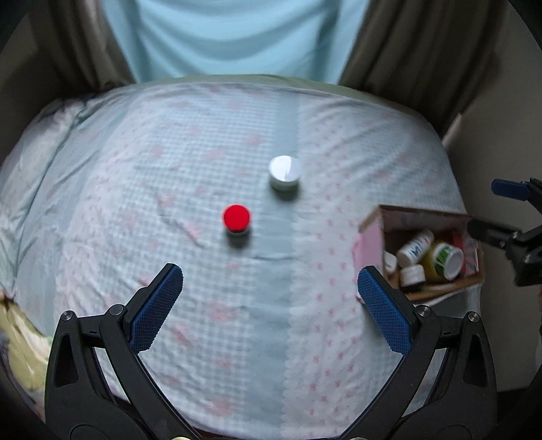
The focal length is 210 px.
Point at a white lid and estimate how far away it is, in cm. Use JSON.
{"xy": [285, 172], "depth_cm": 43.0}
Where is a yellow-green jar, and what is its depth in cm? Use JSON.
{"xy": [442, 259], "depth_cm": 31.8}
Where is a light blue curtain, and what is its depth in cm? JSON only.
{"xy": [234, 34], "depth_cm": 67.9}
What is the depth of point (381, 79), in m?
0.64
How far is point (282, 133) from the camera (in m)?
0.53
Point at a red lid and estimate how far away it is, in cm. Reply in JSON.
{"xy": [236, 218], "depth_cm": 38.3}
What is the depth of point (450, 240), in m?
0.40
